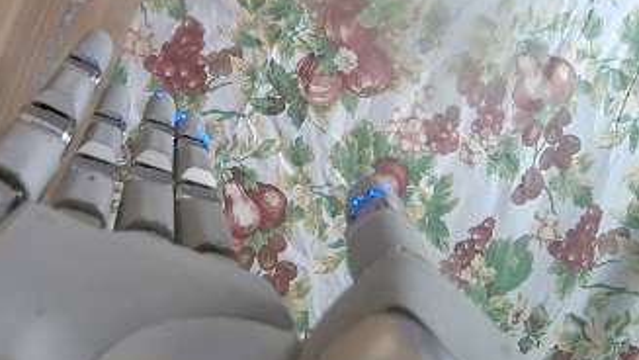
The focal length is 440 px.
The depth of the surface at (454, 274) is 68.2 cm.
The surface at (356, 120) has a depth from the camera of 60.1 cm.
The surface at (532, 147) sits 68.2 cm from the camera.
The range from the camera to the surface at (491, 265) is 69.7 cm.
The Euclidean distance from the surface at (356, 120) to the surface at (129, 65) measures 30.2 cm.
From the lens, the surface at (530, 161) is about 68.5 cm away.
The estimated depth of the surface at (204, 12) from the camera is 51.9 cm.
